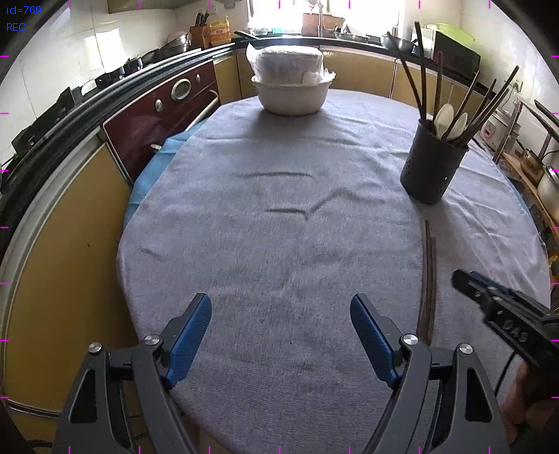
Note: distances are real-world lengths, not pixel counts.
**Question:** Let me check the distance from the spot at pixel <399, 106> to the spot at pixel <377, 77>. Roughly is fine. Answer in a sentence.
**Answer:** The segment joining the spot at pixel <399, 106> and the spot at pixel <377, 77> has a length of 23 inches.

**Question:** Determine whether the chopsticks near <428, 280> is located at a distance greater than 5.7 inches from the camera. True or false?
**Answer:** True.

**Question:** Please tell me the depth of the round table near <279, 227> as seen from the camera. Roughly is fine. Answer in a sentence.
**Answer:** The z-distance from the camera to the round table near <279, 227> is 9 inches.

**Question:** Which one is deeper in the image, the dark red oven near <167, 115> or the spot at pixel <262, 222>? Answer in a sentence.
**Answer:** From the camera's viewpoint, the farther of the spot at pixel <262, 222> and the dark red oven near <167, 115> is the dark red oven near <167, 115>.

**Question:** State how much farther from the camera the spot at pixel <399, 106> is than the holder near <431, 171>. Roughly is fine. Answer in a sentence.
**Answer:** Depth-wise, the spot at pixel <399, 106> exceeds the holder near <431, 171> by 11 inches.

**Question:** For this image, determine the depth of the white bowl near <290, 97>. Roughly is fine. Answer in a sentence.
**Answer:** The distance between the lens and the white bowl near <290, 97> is 14 inches.

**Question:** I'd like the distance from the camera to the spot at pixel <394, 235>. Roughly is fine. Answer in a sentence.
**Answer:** The depth at the spot at pixel <394, 235> is 9 inches.

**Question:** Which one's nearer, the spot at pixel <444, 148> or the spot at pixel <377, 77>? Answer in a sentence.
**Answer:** The spot at pixel <444, 148> and the spot at pixel <377, 77> differ in depth, and the closer of them is the spot at pixel <444, 148>.

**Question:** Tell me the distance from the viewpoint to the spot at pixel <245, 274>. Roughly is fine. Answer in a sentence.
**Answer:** Measured from the camera, the spot at pixel <245, 274> is 8 inches away.

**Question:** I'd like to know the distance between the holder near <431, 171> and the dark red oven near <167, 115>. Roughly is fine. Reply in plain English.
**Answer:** Straight-line distance, the holder near <431, 171> to the dark red oven near <167, 115>: 21 inches.

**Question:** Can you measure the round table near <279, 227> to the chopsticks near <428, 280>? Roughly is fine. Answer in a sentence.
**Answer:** distance from the round table near <279, 227> to the chopsticks near <428, 280> is roughly 7 inches

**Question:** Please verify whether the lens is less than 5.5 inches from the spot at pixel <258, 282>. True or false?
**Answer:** False.

